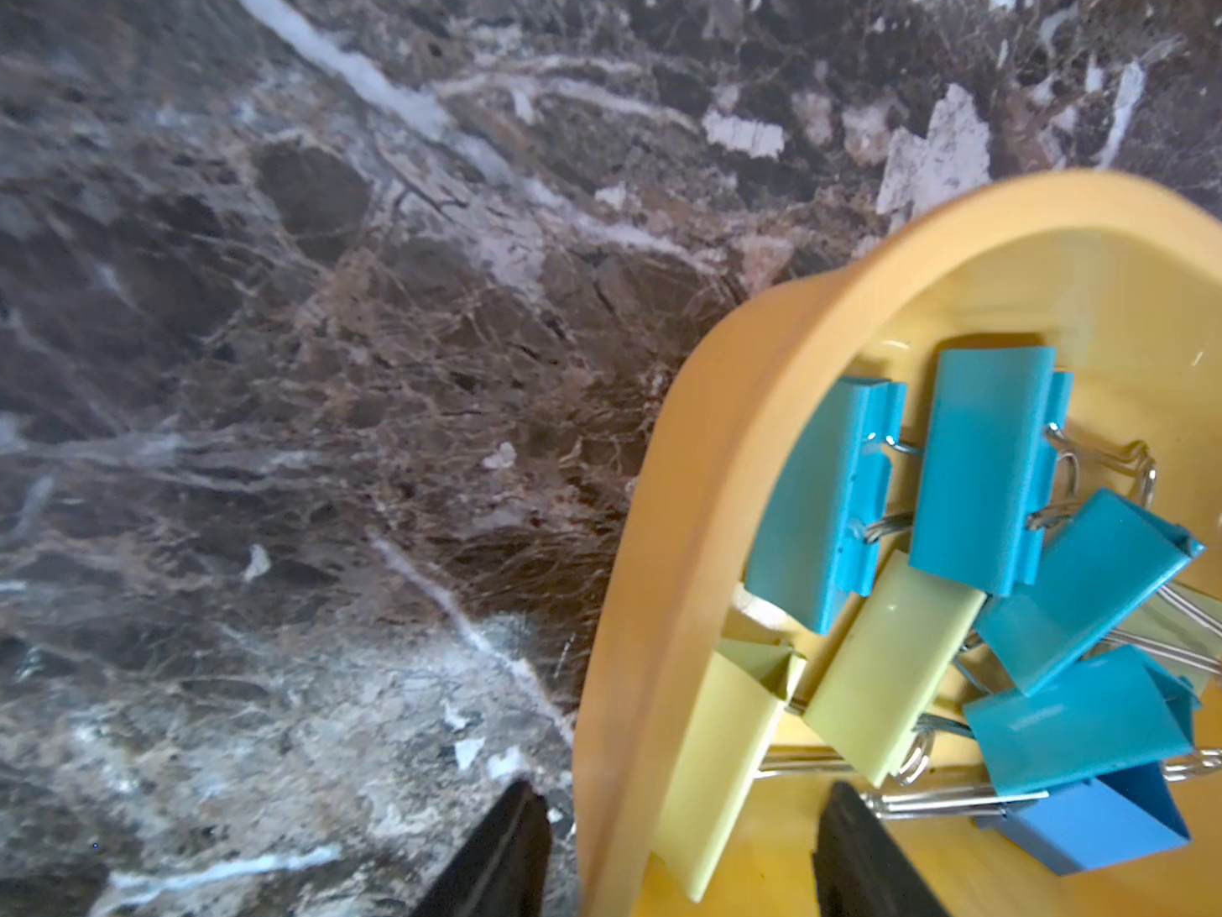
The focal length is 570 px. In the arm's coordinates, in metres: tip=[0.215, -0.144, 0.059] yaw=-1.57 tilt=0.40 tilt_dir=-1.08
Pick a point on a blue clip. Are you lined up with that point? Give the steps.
Blue clip: at (812, 561)
Spot straight below the gripper: (614, 654)
Gap right in the picture ≈ 0.039 m
Gap up in the picture ≈ 0.026 m
Picture right, in the arm's axes = (cos(yaw), sin(yaw)) = (cos(-1.57), sin(-1.57)) = (0.001, -1.000)
Picture up, in the arm's axes = (-sin(yaw), cos(yaw)) = (1.000, 0.001)
Move = gap right × picture right + gap up × picture up = 0.039 × (0.001, -1.000) + 0.026 × (1.000, 0.001) = (0.026, -0.039) m
Target = tip + move = (0.215, -0.144) + (0.026, -0.039) = (0.241, -0.183) m
Distance to move = √(0.026² + (-0.039)²) = 0.047 m
Lined up (within 0.02 m)? 0.047 ≥ 0.02, so no
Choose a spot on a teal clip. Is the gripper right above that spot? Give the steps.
Teal clip: at (1003, 393)
Spot straight below the gripper: (614, 654)
Gap right in the picture ≈ 0.081 m
Gap up in the picture ≈ 0.059 m
Picture right, in the arm's axes = (cos(yaw), sin(yaw)) = (cos(-1.57), sin(-1.57)) = (0.001, -1.000)
Picture up, in the arm's axes = (-sin(yaw), cos(yaw)) = (1.000, 0.001)
Move = gap right × picture right + gap up × picture up = 0.081 × (0.001, -1.000) + 0.059 × (1.000, 0.001) = (0.059, -0.081) m
Target = tip + move = (0.215, -0.144) + (0.059, -0.081) = (0.274, -0.225) m
Distance to move = √(0.059² + (-0.081)²) = 0.100 m
Lined up (within 0.02 m)? 0.100 ≥ 0.02, so no
